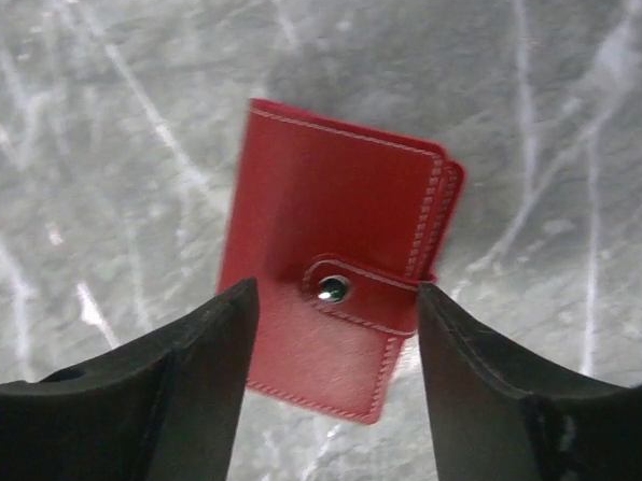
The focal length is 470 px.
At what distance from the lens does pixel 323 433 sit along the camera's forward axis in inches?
8.14

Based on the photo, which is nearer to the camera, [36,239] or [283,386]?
[283,386]

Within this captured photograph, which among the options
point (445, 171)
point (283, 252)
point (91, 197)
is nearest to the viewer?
point (445, 171)

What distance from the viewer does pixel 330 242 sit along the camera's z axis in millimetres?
153

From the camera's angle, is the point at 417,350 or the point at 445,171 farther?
the point at 417,350

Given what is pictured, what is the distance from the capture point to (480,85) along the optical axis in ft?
0.490

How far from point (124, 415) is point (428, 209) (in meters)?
0.103

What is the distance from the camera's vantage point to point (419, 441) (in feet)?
0.638

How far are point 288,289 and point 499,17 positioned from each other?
112mm

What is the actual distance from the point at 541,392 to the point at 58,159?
209mm

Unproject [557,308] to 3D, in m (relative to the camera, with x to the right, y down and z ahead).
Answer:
(0.085, 0.024, 0.162)

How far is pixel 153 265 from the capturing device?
8.16 inches

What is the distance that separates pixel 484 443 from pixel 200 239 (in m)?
0.153

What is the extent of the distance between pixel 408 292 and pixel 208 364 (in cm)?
7.4

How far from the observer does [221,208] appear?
0.190m

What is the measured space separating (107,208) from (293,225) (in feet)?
0.318

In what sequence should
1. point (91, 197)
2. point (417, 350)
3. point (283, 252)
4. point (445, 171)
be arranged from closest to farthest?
point (445, 171), point (283, 252), point (417, 350), point (91, 197)

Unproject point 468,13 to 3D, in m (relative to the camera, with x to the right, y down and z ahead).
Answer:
(0.047, -0.073, 0.145)

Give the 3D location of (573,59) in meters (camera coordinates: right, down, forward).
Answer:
(0.079, -0.057, 0.139)

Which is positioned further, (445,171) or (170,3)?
(170,3)

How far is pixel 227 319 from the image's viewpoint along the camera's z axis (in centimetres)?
11.3

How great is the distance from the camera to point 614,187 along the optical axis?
0.146 m

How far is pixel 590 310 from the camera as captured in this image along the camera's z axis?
6.27 inches
